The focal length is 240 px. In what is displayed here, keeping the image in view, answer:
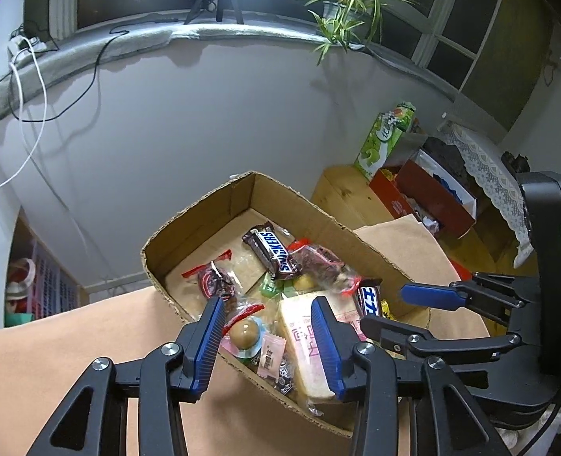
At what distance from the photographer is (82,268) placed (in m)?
0.647

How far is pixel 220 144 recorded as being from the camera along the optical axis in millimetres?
574

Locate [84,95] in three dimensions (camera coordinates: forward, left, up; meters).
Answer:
(0.301, 0.374, 0.266)

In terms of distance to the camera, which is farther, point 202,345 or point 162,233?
point 162,233

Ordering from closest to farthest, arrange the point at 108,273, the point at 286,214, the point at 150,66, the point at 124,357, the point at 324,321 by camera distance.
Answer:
the point at 324,321
the point at 124,357
the point at 286,214
the point at 150,66
the point at 108,273

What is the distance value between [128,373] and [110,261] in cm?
84.3

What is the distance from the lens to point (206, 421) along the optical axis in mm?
160

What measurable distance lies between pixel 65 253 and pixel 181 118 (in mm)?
584

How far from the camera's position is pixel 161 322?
20.8 centimetres

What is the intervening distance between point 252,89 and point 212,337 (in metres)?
0.541

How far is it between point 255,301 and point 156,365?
0.181 metres

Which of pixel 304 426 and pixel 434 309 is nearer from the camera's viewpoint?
pixel 304 426

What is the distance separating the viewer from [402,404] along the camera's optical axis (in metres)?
0.199

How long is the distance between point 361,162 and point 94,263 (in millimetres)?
1043

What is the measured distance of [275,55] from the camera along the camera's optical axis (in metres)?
0.435

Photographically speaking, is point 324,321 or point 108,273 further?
point 108,273

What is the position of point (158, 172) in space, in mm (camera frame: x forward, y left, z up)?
(546, 304, 145)

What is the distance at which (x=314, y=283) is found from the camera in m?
0.250

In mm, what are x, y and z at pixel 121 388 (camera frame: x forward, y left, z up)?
(55, 53, -54)

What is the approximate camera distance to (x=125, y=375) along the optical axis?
59 millimetres

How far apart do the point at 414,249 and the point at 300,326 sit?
0.259 metres

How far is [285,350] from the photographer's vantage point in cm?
19.8

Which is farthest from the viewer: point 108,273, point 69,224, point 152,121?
point 108,273
